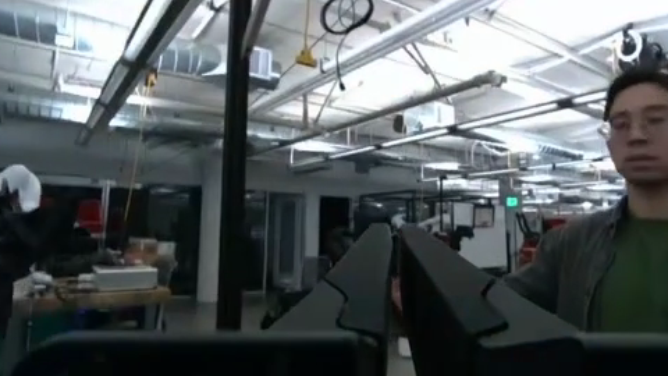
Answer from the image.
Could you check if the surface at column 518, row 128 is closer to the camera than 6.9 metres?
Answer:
yes
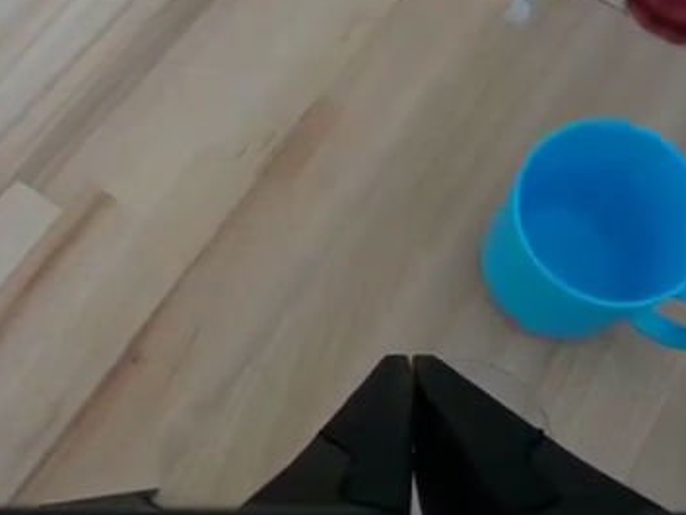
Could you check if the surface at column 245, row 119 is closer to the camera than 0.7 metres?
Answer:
yes
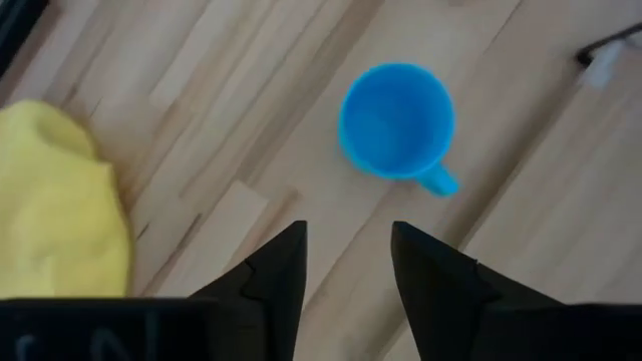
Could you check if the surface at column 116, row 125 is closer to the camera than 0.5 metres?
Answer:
yes
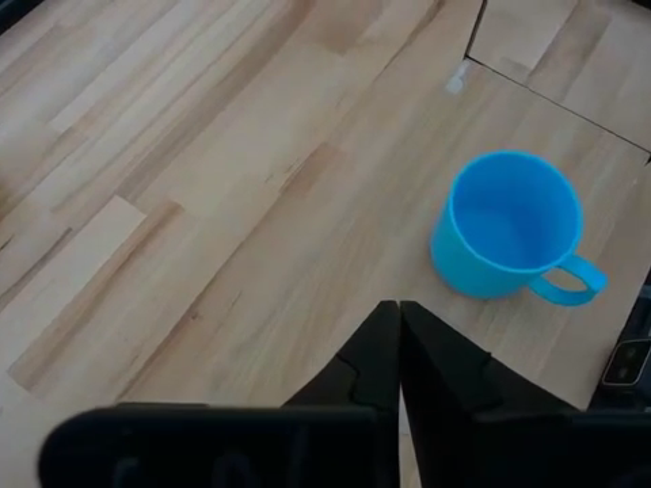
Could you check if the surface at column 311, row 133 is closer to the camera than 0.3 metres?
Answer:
no
